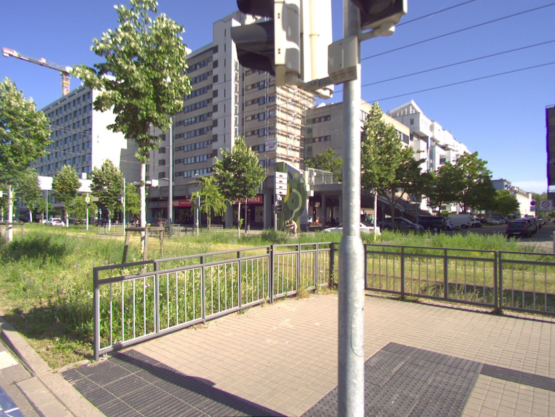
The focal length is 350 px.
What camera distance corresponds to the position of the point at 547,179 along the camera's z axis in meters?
42.9

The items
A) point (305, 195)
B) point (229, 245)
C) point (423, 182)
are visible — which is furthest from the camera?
point (305, 195)

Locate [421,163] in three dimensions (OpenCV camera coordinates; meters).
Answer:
(15.95, -4.84, 39.23)

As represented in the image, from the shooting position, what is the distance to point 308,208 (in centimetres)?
4017

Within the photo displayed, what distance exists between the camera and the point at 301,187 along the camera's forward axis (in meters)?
40.4

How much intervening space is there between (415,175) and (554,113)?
47.9ft

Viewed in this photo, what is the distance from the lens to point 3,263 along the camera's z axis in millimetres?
8528

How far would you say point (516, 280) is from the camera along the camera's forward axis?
821 centimetres

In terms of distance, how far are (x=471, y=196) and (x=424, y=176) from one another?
3156 cm

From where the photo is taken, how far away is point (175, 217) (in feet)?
222

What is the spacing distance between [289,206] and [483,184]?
1788 inches

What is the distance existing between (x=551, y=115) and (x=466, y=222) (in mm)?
24564

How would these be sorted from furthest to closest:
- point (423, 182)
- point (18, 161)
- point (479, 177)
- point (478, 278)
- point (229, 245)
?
point (479, 177) > point (423, 182) > point (229, 245) > point (18, 161) > point (478, 278)

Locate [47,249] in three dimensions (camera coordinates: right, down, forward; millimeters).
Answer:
(-7245, 1251, 10496)

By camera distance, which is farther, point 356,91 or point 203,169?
point 203,169

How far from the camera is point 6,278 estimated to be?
23.5ft

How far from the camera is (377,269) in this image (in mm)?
10245

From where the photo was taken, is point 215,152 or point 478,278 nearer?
point 478,278

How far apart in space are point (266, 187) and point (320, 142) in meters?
22.4

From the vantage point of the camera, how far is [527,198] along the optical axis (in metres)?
31.0

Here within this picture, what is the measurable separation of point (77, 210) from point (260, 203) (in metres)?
39.8

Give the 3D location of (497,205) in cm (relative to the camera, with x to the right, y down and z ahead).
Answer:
(4711, -73, 7716)

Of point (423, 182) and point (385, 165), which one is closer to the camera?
point (385, 165)
